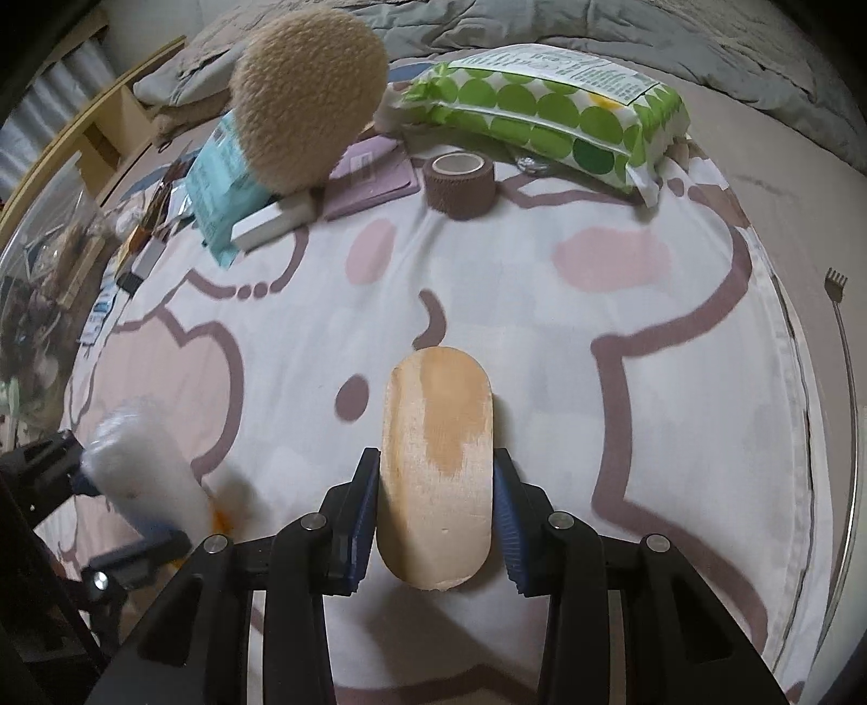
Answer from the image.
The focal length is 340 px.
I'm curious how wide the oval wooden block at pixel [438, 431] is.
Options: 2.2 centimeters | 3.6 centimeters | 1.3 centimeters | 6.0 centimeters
3.6 centimeters

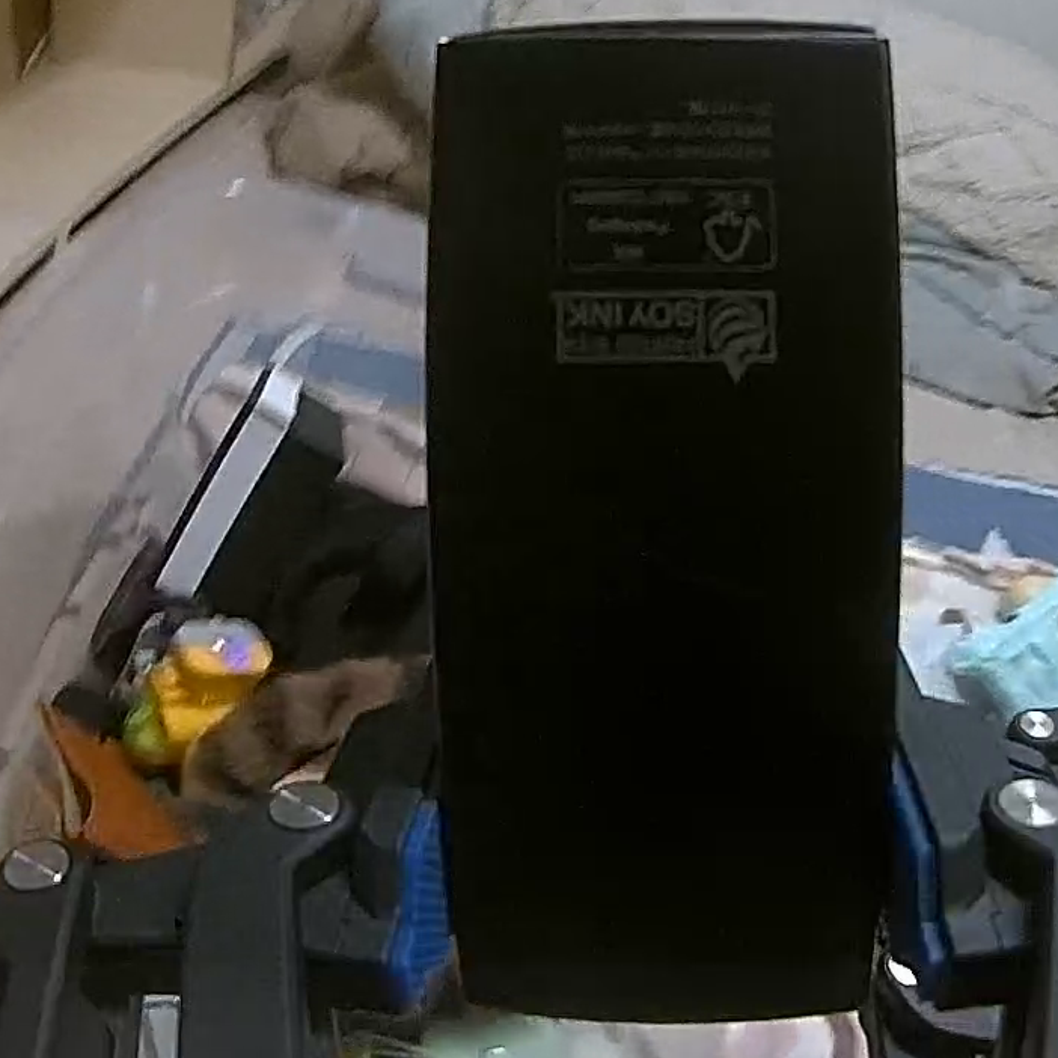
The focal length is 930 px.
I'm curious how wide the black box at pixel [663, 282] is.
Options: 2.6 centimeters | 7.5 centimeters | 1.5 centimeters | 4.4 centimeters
4.4 centimeters

